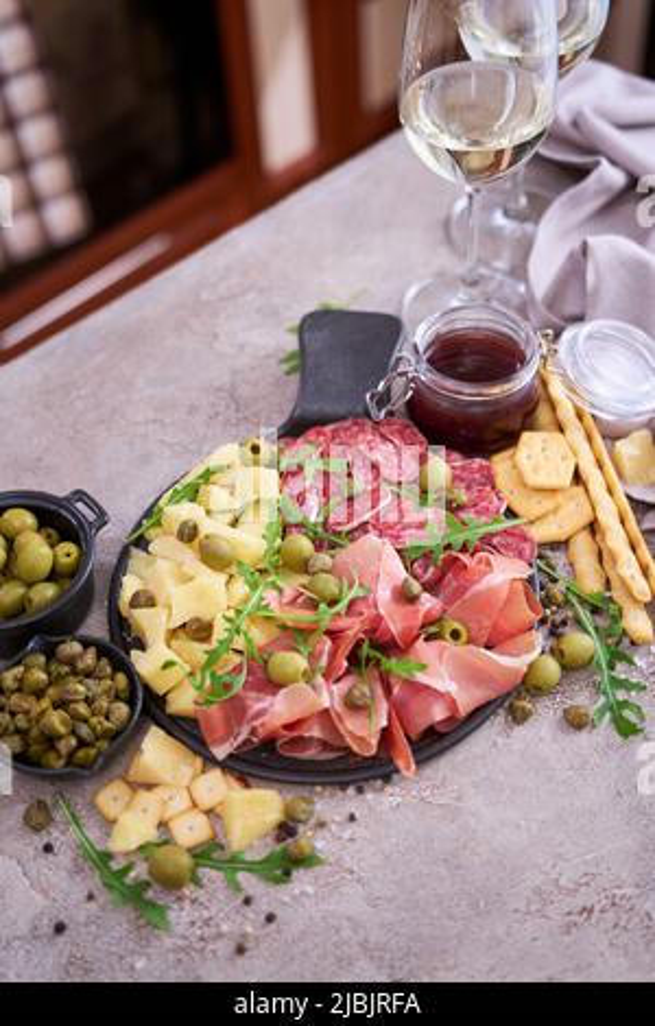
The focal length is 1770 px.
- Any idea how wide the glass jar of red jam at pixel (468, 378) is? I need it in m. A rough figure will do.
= 0.10
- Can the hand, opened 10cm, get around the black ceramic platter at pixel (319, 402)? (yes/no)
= no
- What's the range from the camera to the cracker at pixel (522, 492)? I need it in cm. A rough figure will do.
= 100
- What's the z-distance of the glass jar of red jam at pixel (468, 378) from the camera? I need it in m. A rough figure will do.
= 1.02
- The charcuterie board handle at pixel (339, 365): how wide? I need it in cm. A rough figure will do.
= 5
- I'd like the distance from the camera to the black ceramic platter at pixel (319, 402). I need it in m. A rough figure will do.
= 1.04
